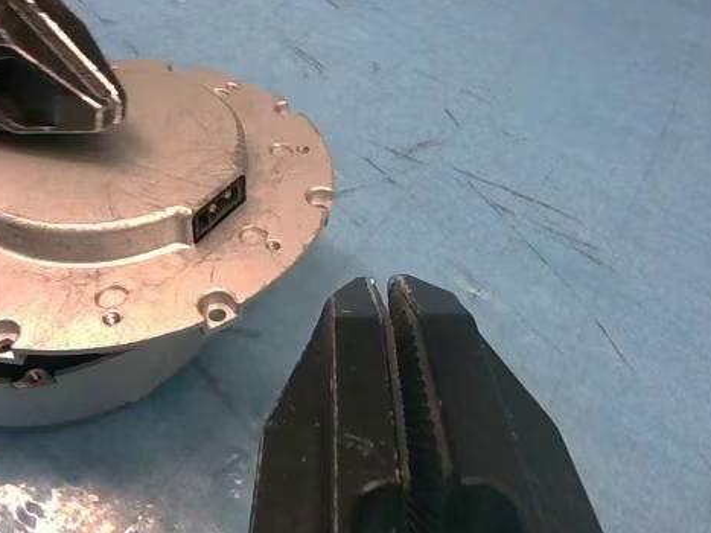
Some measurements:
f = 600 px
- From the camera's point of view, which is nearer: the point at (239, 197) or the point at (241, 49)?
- the point at (239, 197)
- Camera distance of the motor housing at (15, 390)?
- approx. 10.5 cm
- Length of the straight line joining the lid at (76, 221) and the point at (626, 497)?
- approx. 15.3 cm
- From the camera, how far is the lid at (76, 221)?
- approx. 10.4 cm
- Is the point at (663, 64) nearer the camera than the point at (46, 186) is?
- no
